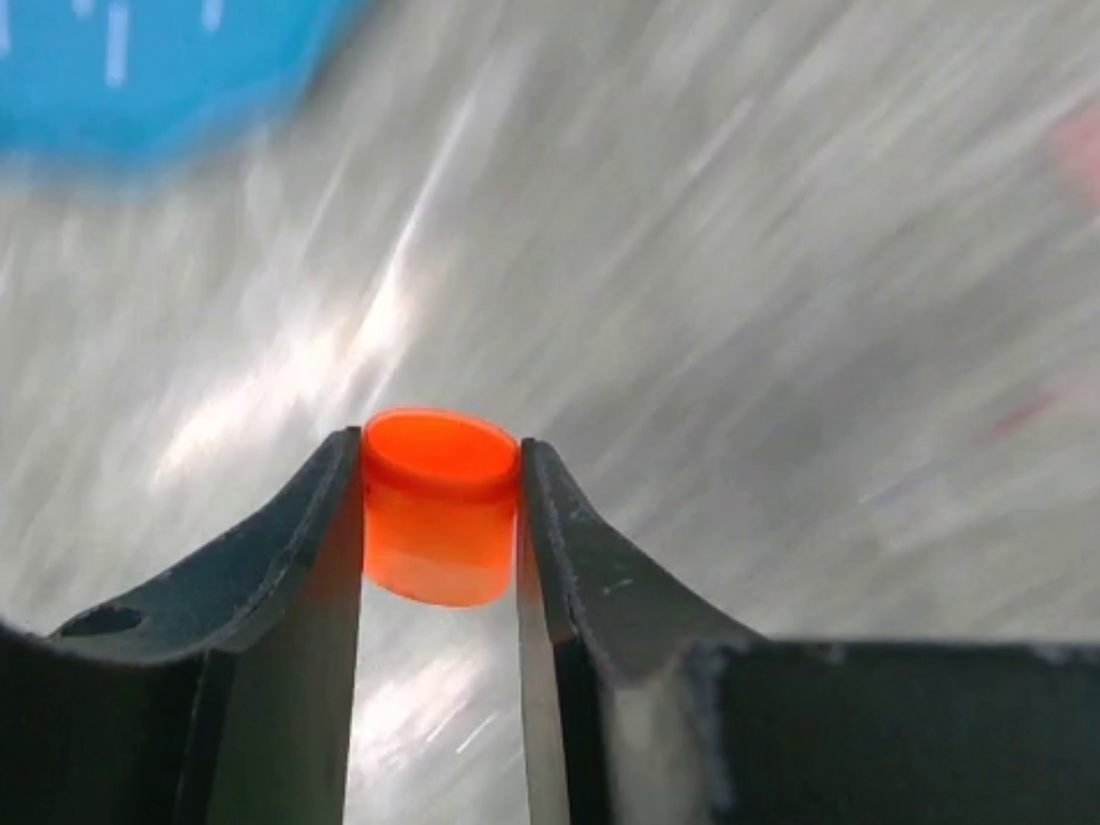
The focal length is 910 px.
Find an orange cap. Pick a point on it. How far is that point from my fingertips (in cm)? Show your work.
Where the fingertips would meet: pixel (449, 459), depth: about 14.9 cm
Orange cap: pixel (438, 466), depth: about 13.9 cm
Ahead = object depth - fingertip depth = 13.9 - 14.9 = -1.0 cm
Right of the fingertips: about -0.1 cm
Down from the fingertips: about 0.0 cm
Straight-line distance = sqrt(ahead^2 + right^2 + down^2) = sqrt((-1.0)^2 + (-0.1)^2 + 0.0^2) = 1.0 cm
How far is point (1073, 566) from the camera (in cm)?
28.3
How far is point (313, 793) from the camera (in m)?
0.094
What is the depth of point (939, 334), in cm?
28.3
